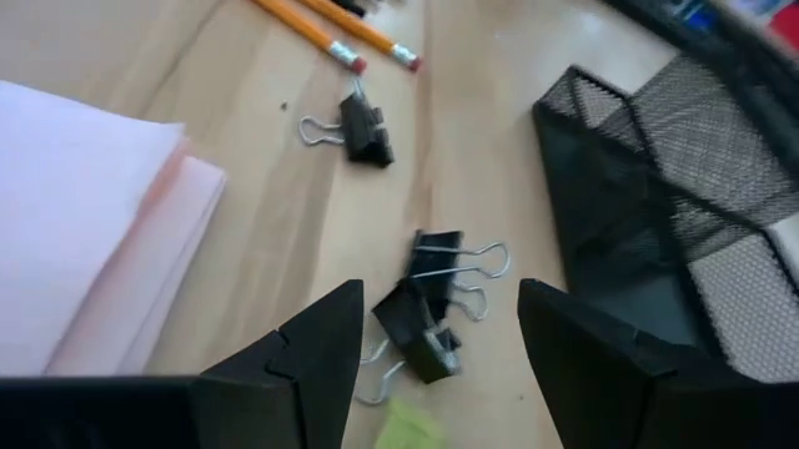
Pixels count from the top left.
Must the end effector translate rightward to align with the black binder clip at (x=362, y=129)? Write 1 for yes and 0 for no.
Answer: 0
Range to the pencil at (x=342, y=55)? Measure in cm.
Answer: Approx. 21.0 cm
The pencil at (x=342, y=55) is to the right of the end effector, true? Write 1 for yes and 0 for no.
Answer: 0
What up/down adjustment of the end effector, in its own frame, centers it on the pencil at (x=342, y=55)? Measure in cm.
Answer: Up: 6.5 cm
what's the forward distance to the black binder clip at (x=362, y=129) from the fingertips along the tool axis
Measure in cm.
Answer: Approx. 8.7 cm
